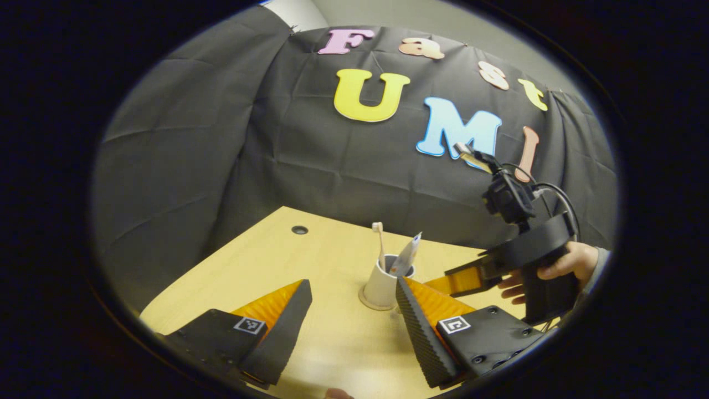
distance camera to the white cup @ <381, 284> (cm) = 32.5
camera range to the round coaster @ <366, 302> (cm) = 34.0
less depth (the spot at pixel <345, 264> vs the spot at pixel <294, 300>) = spot at pixel <294, 300>
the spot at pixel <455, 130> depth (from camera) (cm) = 67.8
